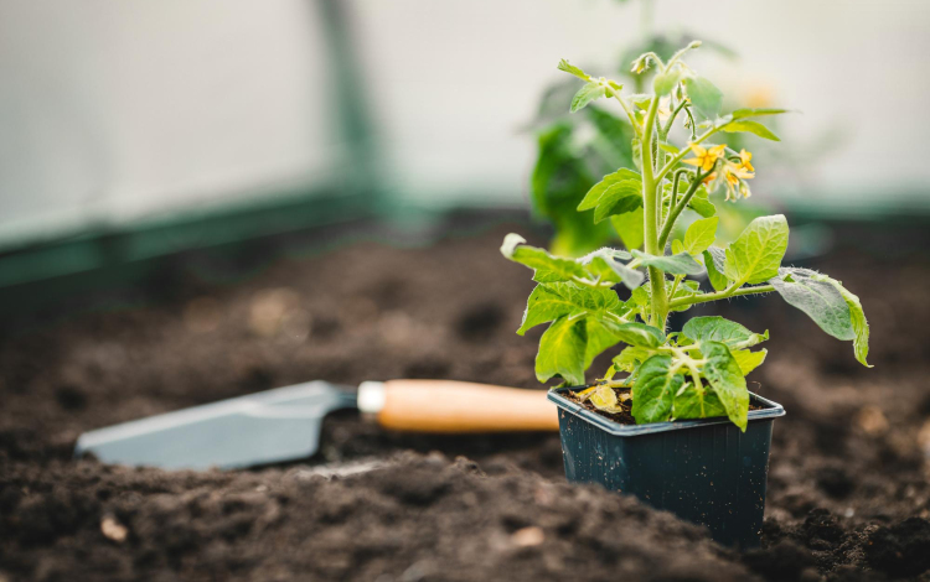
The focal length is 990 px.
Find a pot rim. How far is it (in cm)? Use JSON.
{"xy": [657, 426], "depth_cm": 40.1}
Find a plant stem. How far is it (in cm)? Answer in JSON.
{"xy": [652, 218], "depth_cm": 41.5}
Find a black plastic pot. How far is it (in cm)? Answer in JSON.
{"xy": [678, 464], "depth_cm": 41.1}
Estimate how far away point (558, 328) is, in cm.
42.8
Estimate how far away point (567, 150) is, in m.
0.626
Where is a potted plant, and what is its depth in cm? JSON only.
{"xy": [657, 369], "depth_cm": 40.5}
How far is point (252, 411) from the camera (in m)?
0.645
